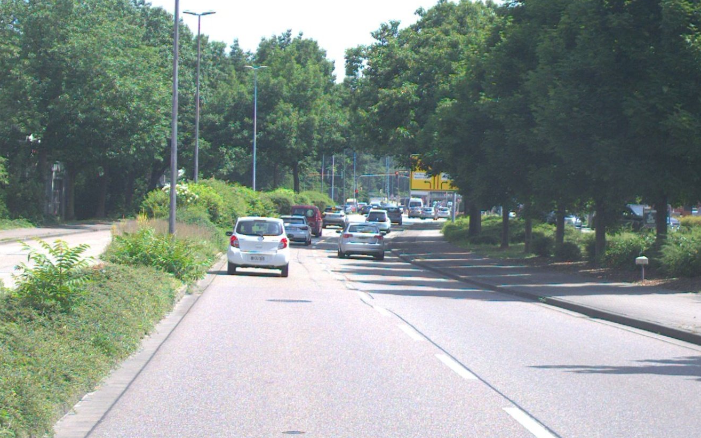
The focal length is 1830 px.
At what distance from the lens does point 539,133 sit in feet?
152

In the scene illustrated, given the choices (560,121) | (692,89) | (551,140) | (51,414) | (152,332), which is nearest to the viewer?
(51,414)

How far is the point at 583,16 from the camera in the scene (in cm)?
4535

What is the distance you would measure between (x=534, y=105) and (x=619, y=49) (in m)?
6.26

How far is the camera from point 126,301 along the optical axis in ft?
73.4

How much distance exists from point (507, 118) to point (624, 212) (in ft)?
17.8

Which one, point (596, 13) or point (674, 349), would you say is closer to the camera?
point (674, 349)

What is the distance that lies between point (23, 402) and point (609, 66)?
2877 centimetres

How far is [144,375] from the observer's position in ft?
57.0

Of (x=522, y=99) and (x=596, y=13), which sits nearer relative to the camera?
(x=596, y=13)

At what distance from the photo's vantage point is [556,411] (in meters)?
14.7

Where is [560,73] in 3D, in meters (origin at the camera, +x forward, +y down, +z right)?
(40.02, -3.15, 4.60)

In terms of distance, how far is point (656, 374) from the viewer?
60.5 feet

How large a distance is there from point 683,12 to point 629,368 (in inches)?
738

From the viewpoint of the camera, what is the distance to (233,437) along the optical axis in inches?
498

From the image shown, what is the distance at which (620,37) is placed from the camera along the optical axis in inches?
1520

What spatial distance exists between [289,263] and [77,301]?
27.8 m

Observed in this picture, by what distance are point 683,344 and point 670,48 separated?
16148 millimetres

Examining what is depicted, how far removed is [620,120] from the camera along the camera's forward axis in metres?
39.1

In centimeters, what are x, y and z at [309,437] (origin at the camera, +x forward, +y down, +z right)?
(1284, 152, -29)

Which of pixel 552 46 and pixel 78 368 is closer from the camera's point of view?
pixel 78 368

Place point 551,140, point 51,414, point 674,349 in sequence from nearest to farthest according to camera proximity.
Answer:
point 51,414 < point 674,349 < point 551,140

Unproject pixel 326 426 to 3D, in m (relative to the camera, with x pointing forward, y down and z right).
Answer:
(13.45, 1.52, -0.17)
